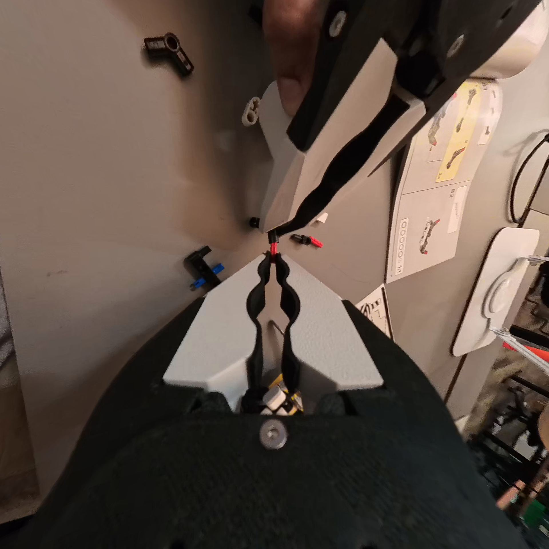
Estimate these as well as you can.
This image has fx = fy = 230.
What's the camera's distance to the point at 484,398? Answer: 3.076 m.
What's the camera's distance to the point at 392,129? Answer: 0.111 m.
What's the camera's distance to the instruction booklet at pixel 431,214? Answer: 0.256 m.
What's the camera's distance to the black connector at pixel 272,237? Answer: 0.152 m.
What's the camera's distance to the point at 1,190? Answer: 0.109 m.
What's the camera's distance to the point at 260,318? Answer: 0.200 m.
